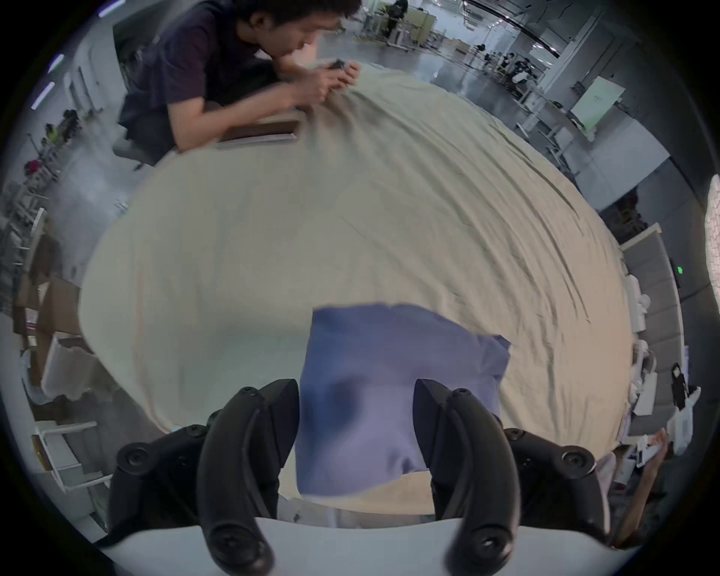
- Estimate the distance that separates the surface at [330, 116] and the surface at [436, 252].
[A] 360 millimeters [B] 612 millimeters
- A
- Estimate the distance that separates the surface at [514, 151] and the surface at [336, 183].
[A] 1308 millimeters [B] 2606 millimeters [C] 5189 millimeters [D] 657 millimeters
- D
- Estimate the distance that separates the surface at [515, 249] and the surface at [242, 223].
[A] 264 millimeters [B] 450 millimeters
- B
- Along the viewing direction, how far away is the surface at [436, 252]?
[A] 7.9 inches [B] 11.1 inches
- B
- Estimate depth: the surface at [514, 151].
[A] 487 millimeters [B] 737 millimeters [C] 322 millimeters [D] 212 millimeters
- A
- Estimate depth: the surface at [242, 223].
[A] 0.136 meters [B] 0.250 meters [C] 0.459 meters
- B
